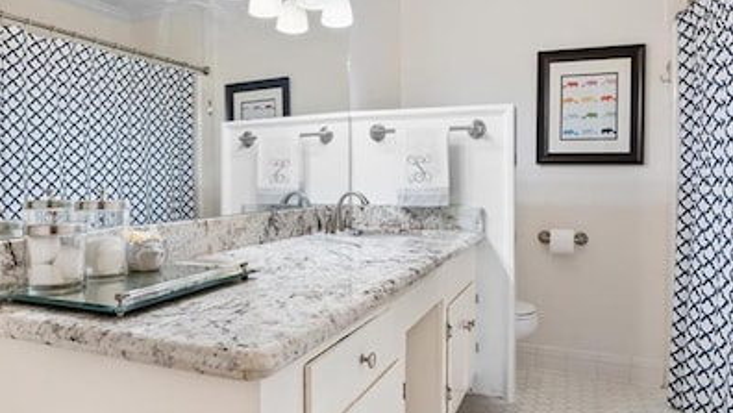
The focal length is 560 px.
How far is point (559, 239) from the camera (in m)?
2.915
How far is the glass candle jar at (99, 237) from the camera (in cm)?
115.1
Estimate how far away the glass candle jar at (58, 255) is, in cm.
99.8
